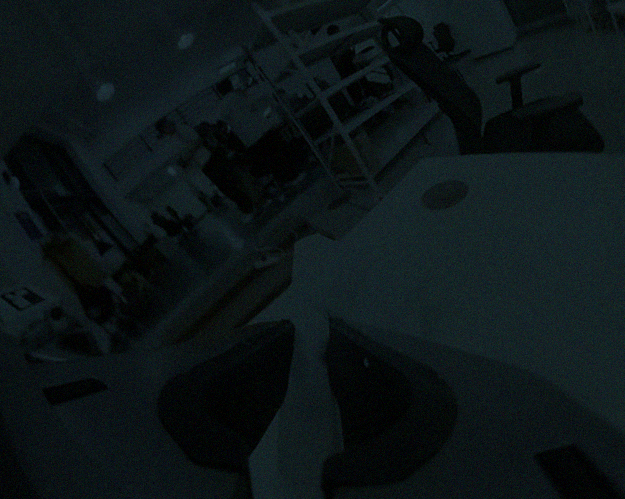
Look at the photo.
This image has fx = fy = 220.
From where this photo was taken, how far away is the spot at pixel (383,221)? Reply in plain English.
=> The camera is separated from the spot at pixel (383,221) by 28 centimeters.
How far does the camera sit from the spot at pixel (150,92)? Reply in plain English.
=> The estimated depth of the spot at pixel (150,92) from the camera is 470 centimeters.
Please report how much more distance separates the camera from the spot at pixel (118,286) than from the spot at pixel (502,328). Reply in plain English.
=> The offset in depth of the spot at pixel (118,286) relative to the spot at pixel (502,328) is 196 centimeters.
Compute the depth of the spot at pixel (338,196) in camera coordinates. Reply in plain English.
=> The distance between the lens and the spot at pixel (338,196) is 245 centimeters.
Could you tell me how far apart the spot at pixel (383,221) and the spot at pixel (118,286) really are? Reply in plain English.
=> The straight-line distance between the spot at pixel (383,221) and the spot at pixel (118,286) is 300 centimeters.
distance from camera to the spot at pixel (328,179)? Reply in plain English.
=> The spot at pixel (328,179) appears at a camera distance of 249 centimeters.
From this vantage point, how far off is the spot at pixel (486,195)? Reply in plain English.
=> The distance between the lens and the spot at pixel (486,195) is 20 centimeters.
